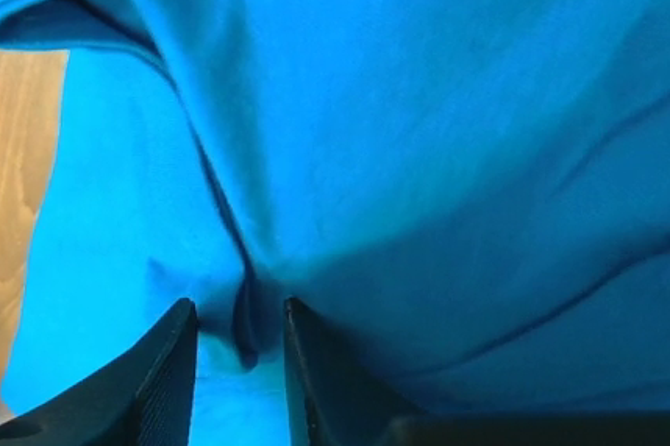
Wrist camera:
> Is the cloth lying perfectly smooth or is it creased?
Creased, with folds
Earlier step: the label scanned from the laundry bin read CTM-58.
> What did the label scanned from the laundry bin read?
The laundry bin's label read CTM-58.
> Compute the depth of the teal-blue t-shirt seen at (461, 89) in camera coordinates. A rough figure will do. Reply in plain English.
Approximately 0.10 metres.
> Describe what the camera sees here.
Bright blue fabric fills most of the view, with creases and a fold running through it. A strip of light brown wood-like surface shows at the left edge. Two dark gripper fingers reach in from the bottom, casting a shadow over the cloth.
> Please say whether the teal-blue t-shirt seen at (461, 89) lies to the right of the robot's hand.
yes
